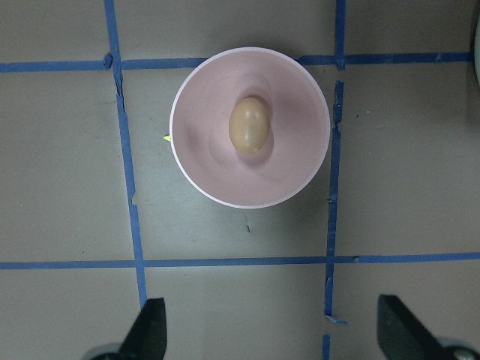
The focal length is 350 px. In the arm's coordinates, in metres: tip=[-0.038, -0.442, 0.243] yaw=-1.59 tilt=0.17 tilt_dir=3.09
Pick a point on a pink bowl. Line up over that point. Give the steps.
Pink bowl: pixel (262, 179)
Spot straight below the gripper: (254, 176)
Gap right in the picture ≈ 0.009 m
Gap up in the picture ≈ -0.003 m
Picture right, in the arm's axes = (cos(yaw), sin(yaw)) = (cos(-1.59), sin(-1.59)) = (-0.019, -1.000)
Picture up, in the arm's axes = (-sin(yaw), cos(yaw)) = (1.000, -0.019)
Move = gap right * picture right + gap up * picture up = 0.009 * (-0.019, -1.000) + (-0.003) * (1.000, -0.019) = (-0.003, -0.009) m
New position = tip + move = (-0.038, -0.442) + (-0.003, -0.009) = (-0.041, -0.451) m
Distance to move = sqrt((-0.003)^2 + (-0.009)^2) = 0.009 m
Already lined up (within 0.02 m)? 0.009 < 0.02, so yes
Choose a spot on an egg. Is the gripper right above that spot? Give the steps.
Egg: pixel (249, 127)
Spot straight below the gripper: (254, 176)
Gap right in the picture ≈ -0.006 m
Gap up in the picture ≈ 0.056 m
Picture right, in the arm's axes = (cos(yaw), sin(yaw)) = (cos(-1.59), sin(-1.59)) = (-0.019, -1.000)
Picture up, in the arm's axes = (-sin(yaw), cos(yaw)) = (1.000, -0.019)
Move = gap right * picture right + gap up * picture up = -0.006 * (-0.019, -1.000) + 0.056 * (1.000, -0.019) = (0.056, 0.005) m
New position = tip + move = (-0.038, -0.442) + (0.056, 0.005) = (0.018, -0.437) m
Distance to move = sqrt(0.056^2 + 0.005^2) = 0.056 m
Lined up (within 0.02 m)? 0.056 >= 0.02, so no
